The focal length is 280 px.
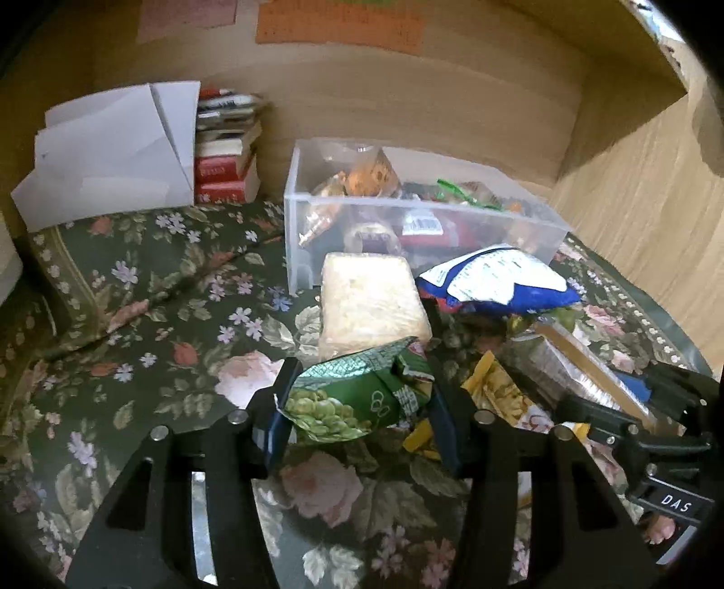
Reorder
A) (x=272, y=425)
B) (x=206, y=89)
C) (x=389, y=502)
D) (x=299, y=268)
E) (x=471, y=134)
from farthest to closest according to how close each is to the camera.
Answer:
(x=471, y=134) > (x=206, y=89) > (x=299, y=268) > (x=389, y=502) > (x=272, y=425)

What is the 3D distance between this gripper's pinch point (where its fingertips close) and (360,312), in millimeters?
29

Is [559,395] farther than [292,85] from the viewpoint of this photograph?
No

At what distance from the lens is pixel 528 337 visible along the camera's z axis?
5.21 inches

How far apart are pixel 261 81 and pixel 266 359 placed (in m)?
0.321

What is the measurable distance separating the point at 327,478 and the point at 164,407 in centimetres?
9.1

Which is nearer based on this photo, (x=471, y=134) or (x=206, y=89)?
(x=206, y=89)

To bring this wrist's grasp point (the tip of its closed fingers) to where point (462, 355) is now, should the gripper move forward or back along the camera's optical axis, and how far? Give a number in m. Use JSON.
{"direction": "forward", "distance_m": 0.042}

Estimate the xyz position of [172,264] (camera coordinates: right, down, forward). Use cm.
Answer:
(-14.5, -2.2, 17.6)

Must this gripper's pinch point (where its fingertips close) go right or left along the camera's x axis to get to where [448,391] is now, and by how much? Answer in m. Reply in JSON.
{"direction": "right", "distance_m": 0.030}

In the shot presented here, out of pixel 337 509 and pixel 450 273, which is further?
pixel 450 273

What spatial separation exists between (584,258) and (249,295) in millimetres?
430

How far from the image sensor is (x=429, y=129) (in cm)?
33.3

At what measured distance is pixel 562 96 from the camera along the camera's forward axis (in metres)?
0.282

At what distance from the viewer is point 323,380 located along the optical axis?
0.271 feet

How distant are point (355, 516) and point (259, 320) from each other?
0.132 meters

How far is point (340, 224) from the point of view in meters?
0.168

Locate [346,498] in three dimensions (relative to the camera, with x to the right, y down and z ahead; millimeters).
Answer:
(-6, 87, 95)

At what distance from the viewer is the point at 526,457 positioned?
58 millimetres

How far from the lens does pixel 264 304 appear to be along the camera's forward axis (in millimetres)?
187

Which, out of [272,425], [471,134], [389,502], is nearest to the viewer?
[272,425]

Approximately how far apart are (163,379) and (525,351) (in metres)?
0.203

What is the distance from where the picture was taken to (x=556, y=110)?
0.994ft

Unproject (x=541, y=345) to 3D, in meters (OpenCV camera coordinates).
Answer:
(0.097, 0.028, 0.126)

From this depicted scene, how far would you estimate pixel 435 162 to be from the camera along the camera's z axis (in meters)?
0.302

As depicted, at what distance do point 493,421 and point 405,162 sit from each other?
0.974 feet

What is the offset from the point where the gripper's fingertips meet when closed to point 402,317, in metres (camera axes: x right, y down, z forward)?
(0.021, -0.022, 0.015)
